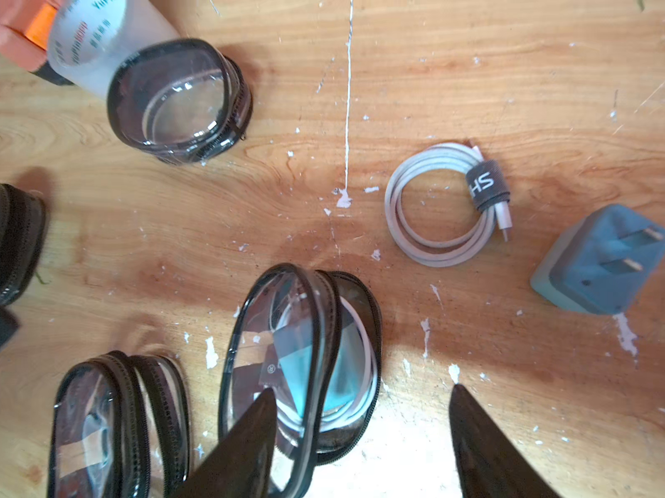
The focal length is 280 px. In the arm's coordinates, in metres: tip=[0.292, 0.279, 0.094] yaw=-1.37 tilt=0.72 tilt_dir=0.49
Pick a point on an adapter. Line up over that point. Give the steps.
Adapter: at (596, 267)
Spot straight below the gripper: (398, 361)
Gap right in the image ≈ 0.090 m
Gap up in the image ≈ 0.046 m
Image right, in the arm's axes = (cos(yaw), sin(yaw)) = (cos(-1.37), sin(-1.37)) = (0.199, -0.980)
Image up, in the arm's axes = (-sin(yaw), cos(yaw)) = (0.980, 0.199)
Move = gap right * image right + gap up * image up = 0.090 * (0.199, -0.980) + 0.046 * (0.980, 0.199) = (0.063, -0.079) m
Target = tip + move = (0.292, 0.279) + (0.063, -0.079) = (0.355, 0.200) m
Distance to move = sqrt(0.063^2 + (-0.079)^2) = 0.101 m
Lined up to begin with (within 0.02 m)? 0.101 >= 0.02, so no
